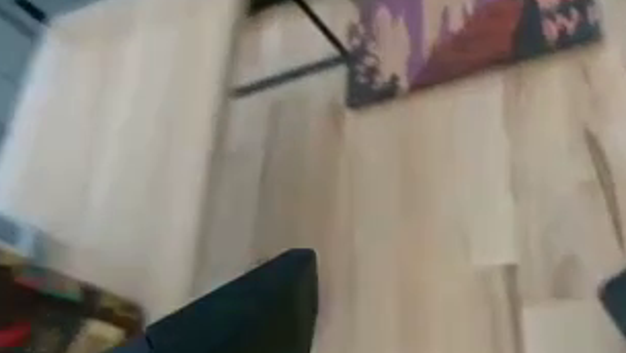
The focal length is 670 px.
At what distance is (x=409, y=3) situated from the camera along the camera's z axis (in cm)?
57.9

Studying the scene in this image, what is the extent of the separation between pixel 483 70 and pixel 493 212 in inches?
4.83

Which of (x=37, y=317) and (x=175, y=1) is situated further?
(x=175, y=1)

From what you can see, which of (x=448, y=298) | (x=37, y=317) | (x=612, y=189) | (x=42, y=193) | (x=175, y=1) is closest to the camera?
(x=37, y=317)

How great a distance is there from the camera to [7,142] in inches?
21.03

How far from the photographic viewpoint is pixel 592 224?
408 mm

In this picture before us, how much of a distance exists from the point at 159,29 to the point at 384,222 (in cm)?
21.3

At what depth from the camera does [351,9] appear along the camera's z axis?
614mm

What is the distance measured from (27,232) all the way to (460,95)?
30.9 centimetres

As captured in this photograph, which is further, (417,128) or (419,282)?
(417,128)

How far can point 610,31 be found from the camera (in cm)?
46.6

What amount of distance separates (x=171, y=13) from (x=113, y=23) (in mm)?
60

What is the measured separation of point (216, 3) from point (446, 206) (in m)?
0.215

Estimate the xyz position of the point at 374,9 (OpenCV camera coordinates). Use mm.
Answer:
(57, -151, 600)

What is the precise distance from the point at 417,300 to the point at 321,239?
10.1 centimetres

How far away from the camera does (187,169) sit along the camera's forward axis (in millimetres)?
414

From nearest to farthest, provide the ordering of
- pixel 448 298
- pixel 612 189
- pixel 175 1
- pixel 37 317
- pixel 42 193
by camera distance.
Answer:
pixel 37 317 < pixel 612 189 < pixel 448 298 < pixel 42 193 < pixel 175 1

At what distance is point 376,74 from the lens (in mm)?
562

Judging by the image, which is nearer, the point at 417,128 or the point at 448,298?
the point at 448,298

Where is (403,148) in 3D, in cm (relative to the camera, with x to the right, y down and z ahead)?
(7.2, -2.2, 52.1)

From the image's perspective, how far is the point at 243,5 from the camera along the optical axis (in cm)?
47.7

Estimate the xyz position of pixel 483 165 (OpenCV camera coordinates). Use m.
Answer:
(0.124, -0.008, 0.474)

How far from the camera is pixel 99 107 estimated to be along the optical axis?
0.495 m
